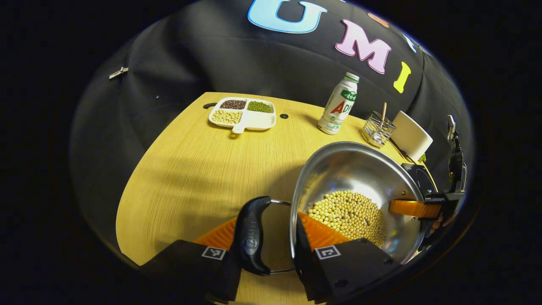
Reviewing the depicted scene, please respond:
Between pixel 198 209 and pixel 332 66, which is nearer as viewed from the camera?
pixel 198 209

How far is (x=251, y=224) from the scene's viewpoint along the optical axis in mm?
87

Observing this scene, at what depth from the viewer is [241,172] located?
0.673 feet

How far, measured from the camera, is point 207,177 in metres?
0.18

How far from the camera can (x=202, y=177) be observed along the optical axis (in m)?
0.18

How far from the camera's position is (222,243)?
0.238 feet

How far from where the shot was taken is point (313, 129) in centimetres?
34.9

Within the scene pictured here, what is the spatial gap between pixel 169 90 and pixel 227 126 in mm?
395

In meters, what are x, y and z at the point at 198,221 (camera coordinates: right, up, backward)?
(-0.091, -0.095, -0.133)

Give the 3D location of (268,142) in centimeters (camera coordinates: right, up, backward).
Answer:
(-0.5, 2.9, -27.1)

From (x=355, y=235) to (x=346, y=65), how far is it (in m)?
0.70

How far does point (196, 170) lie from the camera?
0.19 meters

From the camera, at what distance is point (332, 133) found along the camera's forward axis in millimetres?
345

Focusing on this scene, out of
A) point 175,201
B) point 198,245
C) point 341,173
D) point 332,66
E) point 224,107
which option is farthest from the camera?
point 332,66

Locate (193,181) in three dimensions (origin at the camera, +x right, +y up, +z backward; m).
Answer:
(-0.114, -0.045, -0.173)

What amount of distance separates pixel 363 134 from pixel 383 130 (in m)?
0.09

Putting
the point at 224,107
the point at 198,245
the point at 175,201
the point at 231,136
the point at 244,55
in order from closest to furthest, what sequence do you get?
1. the point at 198,245
2. the point at 175,201
3. the point at 231,136
4. the point at 224,107
5. the point at 244,55

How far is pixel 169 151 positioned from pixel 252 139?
0.546 ft

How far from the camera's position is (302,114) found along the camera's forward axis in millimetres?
407

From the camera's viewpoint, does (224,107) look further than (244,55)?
No

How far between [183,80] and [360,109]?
0.88 metres

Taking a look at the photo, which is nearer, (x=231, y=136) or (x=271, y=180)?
(x=271, y=180)

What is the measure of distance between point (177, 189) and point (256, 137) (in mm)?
185
